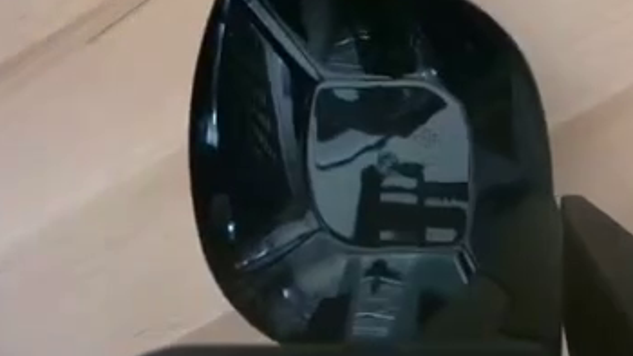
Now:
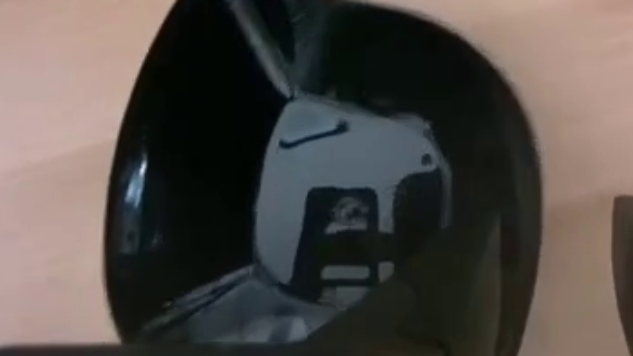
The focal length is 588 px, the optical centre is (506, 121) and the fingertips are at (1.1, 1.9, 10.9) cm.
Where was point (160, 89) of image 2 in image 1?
[214, 89]
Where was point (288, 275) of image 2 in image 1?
[350, 232]
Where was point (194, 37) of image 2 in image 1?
[232, 43]
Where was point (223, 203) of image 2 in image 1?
[282, 172]
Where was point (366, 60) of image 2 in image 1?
[377, 30]
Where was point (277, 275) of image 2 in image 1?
[340, 232]
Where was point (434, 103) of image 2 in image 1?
[442, 55]
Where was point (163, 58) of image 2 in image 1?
[211, 67]
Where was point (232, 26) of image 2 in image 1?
[261, 27]
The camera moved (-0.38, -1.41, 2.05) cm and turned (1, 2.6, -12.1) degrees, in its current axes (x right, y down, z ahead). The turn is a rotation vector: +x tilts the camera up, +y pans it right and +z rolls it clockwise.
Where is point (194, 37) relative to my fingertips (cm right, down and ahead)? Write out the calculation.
Same point in image 1: (232, 43)
Lens distortion: small
With the camera's turn undone = (232, 43) rotated by (-1, -2.6, 12.1) degrees = (222, -8)
Disparity in y = -8 - 37 = -45 px
Pixels from centre = -8 - 121 = -129 px
Depth = (focal length × move down - pixels from centre × move ahead) / disparity = (588 × (-1.41) - (-129) × 2.05) / (-45) = (-829.08 - (-264.45)) / (-45) = -564.63 / (-45) = 12.5 cm
Right of the camera = (x - centre x) × depth / focal length = (194 - 506) × 12.5 / 588 = -6.6 cm
Down from the camera = (y - centre y) × depth / focal length = (37 - 121) × 12.5 / 588 = -1.8 cm
Offset = (right, down, depth) - fingertips = (-6.6, -1.8, 12.5) - (1.1, 1.9, 10.9) = (-7.7, -3.7, 1.6) cm
Between the fingers? no
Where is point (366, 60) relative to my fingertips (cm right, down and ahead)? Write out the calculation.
Same point in image 1: (377, 30)
Lens distortion: small
With the camera's turn undone = (377, 30) rotated by (-1, -2.6, 12.1) degrees = (370, 12)
Disparity in y = 12 - 60 = -48 px
Pixels from centre = 12 - 121 = -109 px
Depth = (focal length × move down - pixels from centre × move ahead) / disparity = (588 × (-1.41) - (-109) × 2.05) / (-48) = (-829.08 - (-223.45)) / (-48) = -605.63 / (-48) = 12.6 cm
Right of the camera = (x - centre x) × depth / focal length = (366 - 506) × 12.6 / 588 = -3.0 cm
Down from the camera = (y - centre y) × depth / focal length = (60 - 121) × 12.6 / 588 = -1.3 cm
Offset = (right, down, depth) - fingertips = (-3.0, -1.3, 12.6) - (1.1, 1.9, 10.9) = (-4.1, -3.2, 1.7) cm
Between the fingers? no
